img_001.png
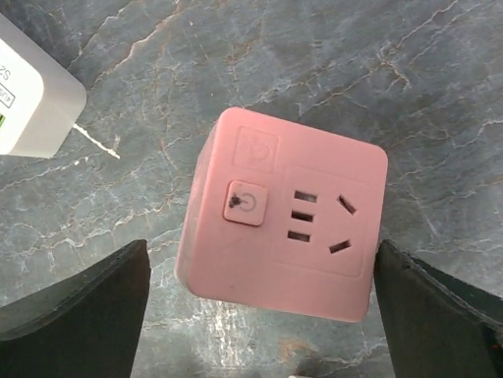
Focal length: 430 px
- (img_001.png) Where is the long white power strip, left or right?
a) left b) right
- a
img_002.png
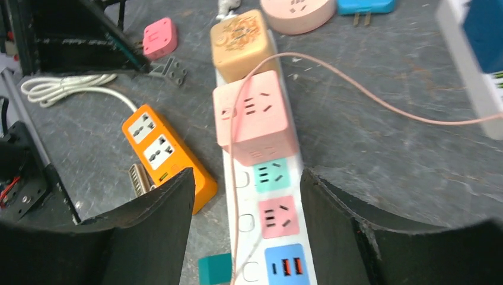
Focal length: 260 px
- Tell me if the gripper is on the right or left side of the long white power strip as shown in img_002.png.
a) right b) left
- b
